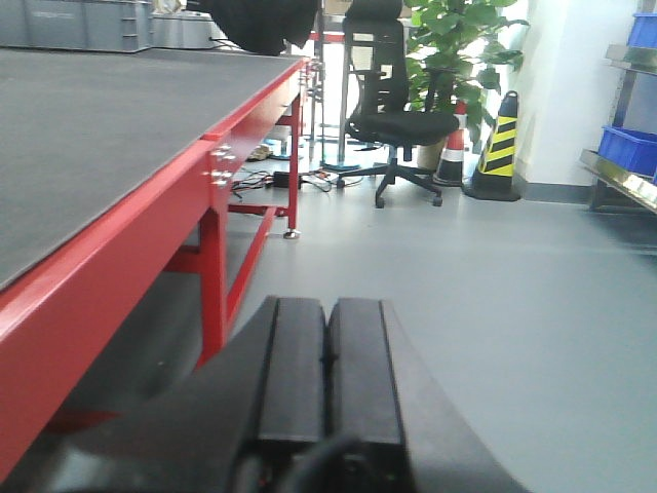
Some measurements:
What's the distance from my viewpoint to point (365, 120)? 113.3 inches
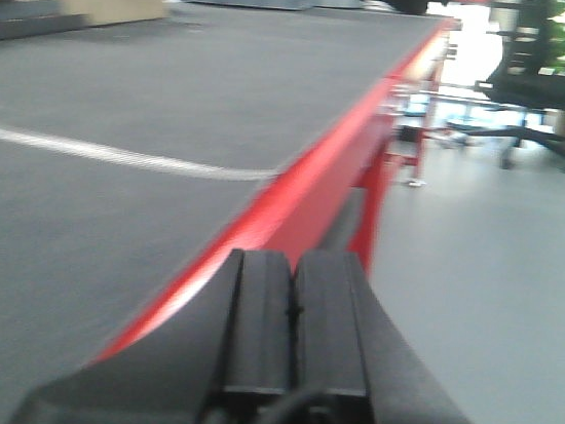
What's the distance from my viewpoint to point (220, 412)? 2.9 inches
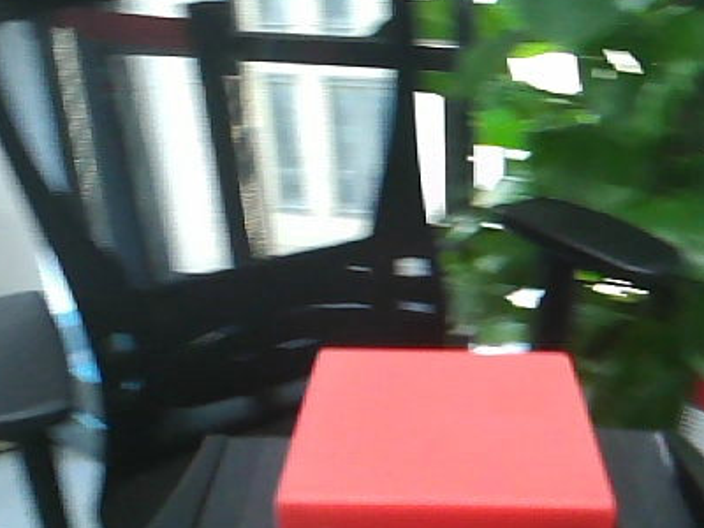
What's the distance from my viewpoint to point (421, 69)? 39.4 inches
